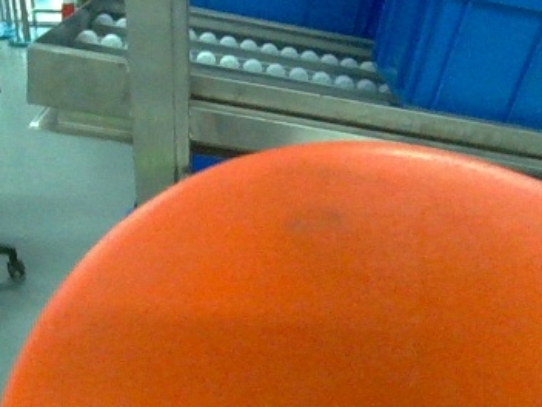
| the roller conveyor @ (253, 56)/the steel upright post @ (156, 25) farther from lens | The roller conveyor. |
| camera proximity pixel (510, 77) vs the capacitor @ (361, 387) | The capacitor @ (361, 387). |
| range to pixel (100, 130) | 776 millimetres. |
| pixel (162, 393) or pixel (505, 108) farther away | Pixel (505, 108). |
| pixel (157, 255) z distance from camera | 75 millimetres. |
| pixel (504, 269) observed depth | 75 millimetres. |
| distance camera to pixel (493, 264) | 75 millimetres. |
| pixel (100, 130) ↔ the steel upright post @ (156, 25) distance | 175 millimetres. |
